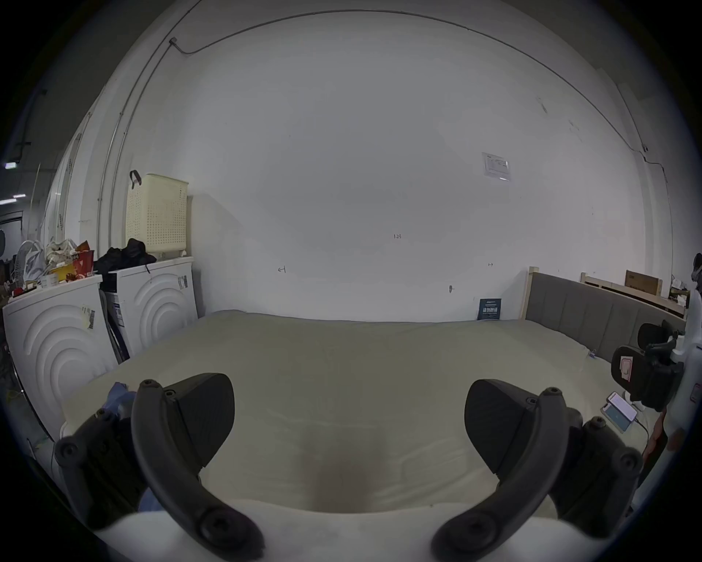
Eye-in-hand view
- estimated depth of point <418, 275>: 1.113 meters
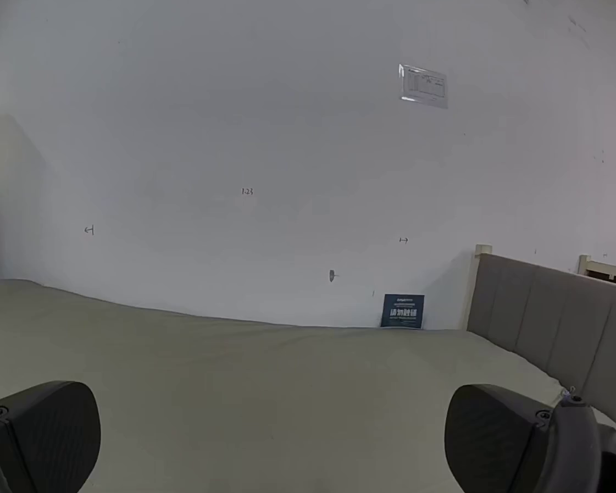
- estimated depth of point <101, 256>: 1.051 meters
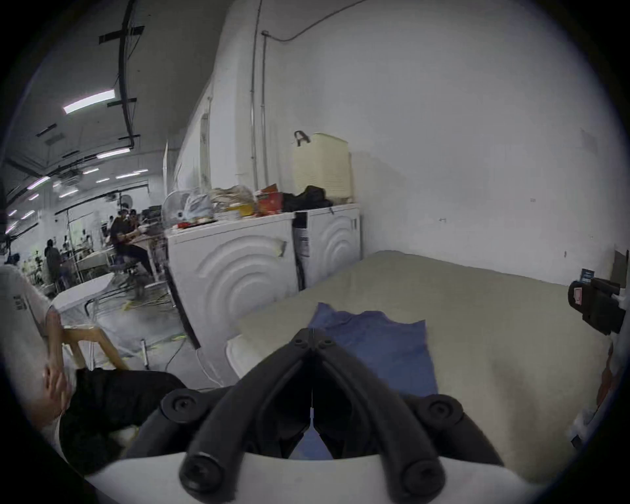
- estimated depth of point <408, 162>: 1.080 meters
